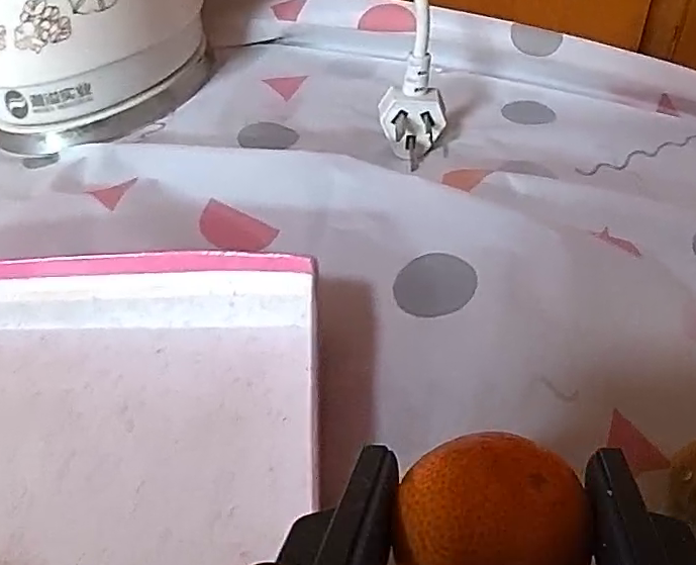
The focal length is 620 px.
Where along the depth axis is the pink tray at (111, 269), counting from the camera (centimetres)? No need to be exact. 20 cm.
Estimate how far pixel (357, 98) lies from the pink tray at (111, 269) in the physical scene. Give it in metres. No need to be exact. 0.18 m.
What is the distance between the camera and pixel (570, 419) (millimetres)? 187 mm.
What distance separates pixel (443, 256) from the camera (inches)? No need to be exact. 9 in.
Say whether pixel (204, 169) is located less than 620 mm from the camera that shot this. Yes.
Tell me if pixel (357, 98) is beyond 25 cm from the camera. Yes.
